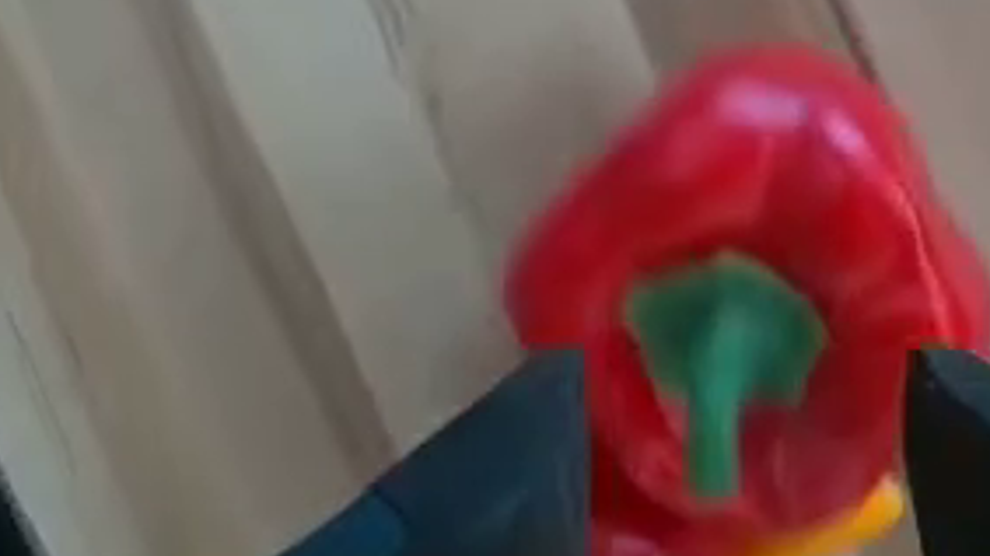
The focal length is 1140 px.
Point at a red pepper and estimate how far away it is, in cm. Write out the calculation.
Pixel: (746, 260)
Endpoints: (606, 451), (911, 147)
Span in pixels = sqrt((911 - 606)**2 + (451 - 147)**2) = 431 px
Real span ~ 6.7 cm
Depth = focal length * real span / span in pixels = 1140 * 6.7 / 431 = 17.7 cm
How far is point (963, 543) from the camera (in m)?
0.09
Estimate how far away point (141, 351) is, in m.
0.26
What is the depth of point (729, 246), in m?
0.17
